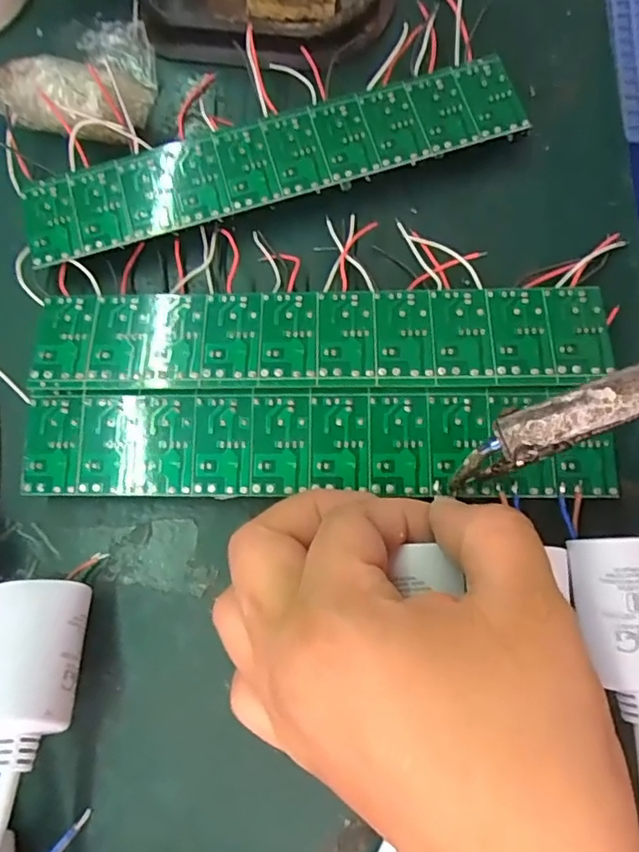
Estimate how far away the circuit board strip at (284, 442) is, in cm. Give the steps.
Edge pixels: (26, 442), (614, 442)
Actual size ≈ 19.7 cm
Apparent size = 614 - 26 = 588 px
Focal length ≈ 570 px
Depth = focal length × actual size / apparent size = 570 × 19.7 / 588 = 19.1 cm
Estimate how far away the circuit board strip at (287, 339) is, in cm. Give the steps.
Edge pixels: (35, 343), (610, 336)
Actual size ≈ 20.2 cm
Apparent size = √((610 - 35)² + (343 - 336)²) = 575 px
Depth = focal length × actual size / apparent size = 570 × 20.2 / 575 = 20.0 cm
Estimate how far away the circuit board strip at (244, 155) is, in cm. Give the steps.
Edge pixels: (25, 229), (515, 90)
Actual size ≈ 20.2 cm
Apparent size = √((515 - 25)² + (229 - 90)²) = 509 px
Depth = focal length × actual size / apparent size = 570 × 20.2 / 509 = 22.6 cm
